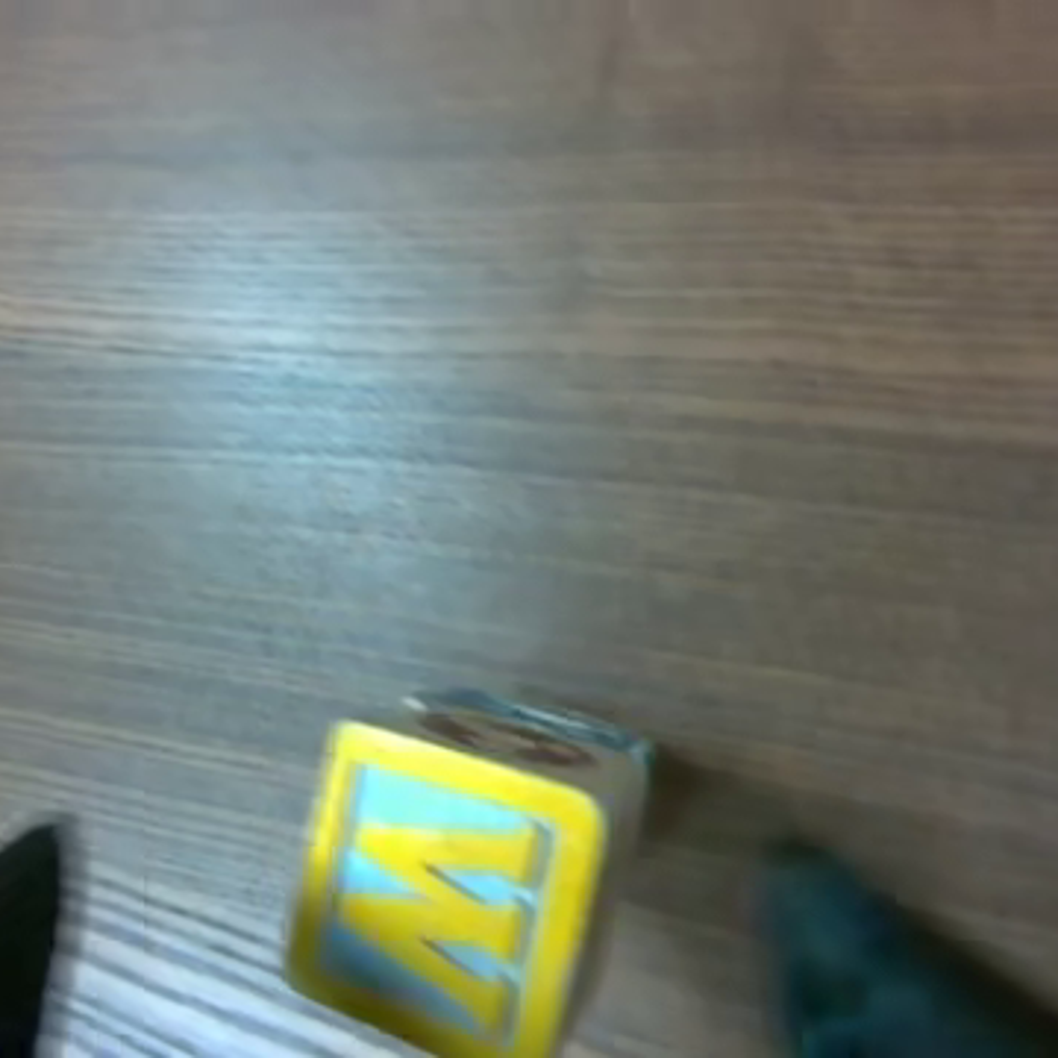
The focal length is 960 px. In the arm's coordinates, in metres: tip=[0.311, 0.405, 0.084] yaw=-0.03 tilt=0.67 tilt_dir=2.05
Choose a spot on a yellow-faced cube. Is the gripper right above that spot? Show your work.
Yellow-faced cube: pixel (480, 789)
Where the gripper would land: (427, 868)
Error right in the image ≈ 0.006 m
Error up in the image ≈ 0.008 m
Image right, in the arm's axes = (cos(yaw), sin(yaw)) = (cos(-0.03), sin(-0.03)) = (1.000, -0.030)
Image up, in the arm's axes = (-sin(yaw), cos(yaw)) = (0.030, 1.000)
Move = error right × image right + error up × image up = 0.006 × (1.000, -0.030) + 0.008 × (0.030, 1.000) = (0.006, 0.008) m
New position = tip + move = (0.311, 0.405) + (0.006, 0.008) = (0.317, 0.413) m
Distance to move = √(0.006² + 0.008²) = 0.010 m
Lined up (within 0.02 m)? 0.010 < 0.02, so yes
